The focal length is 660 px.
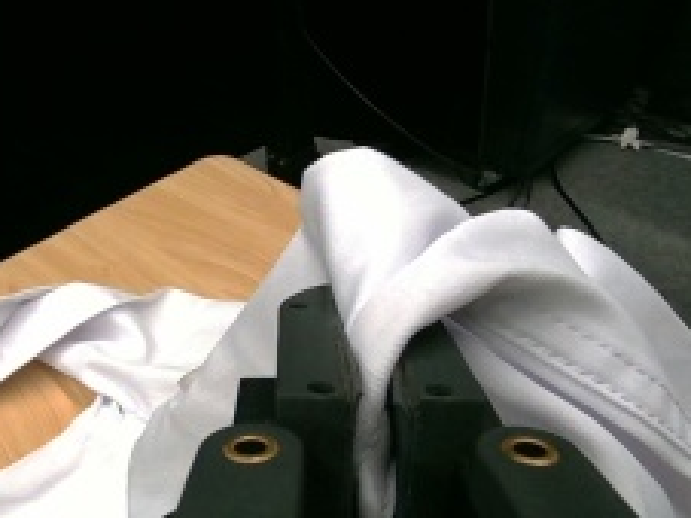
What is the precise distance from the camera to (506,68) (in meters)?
1.410

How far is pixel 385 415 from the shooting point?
3.49 inches

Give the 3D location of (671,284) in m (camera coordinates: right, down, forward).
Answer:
(0.662, 0.055, 1.402)

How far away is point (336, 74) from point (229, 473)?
1.564 meters

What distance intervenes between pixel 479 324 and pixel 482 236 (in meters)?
0.015

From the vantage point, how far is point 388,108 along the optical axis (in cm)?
158.0

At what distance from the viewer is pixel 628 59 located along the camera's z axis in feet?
5.878

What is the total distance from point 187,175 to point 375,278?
528 millimetres

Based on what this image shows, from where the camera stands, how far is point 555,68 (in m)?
1.467

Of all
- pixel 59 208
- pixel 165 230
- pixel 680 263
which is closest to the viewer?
pixel 165 230

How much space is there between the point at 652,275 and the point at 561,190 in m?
0.353

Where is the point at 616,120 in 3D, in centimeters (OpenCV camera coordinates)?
(74.7, -38.2, 192.1)

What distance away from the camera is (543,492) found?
6.4 cm

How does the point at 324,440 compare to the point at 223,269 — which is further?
the point at 223,269

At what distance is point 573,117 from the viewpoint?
1.691 meters

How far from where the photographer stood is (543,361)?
11.0 centimetres

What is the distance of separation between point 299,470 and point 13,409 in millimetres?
390

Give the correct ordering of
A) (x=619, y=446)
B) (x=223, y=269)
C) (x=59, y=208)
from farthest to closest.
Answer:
1. (x=59, y=208)
2. (x=223, y=269)
3. (x=619, y=446)

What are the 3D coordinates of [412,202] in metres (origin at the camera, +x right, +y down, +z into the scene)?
(0.013, -0.011, 0.133)

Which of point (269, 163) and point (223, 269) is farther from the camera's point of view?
point (269, 163)

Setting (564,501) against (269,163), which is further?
(269,163)

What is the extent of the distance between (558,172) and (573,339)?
5.715 feet

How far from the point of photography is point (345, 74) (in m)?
1.580
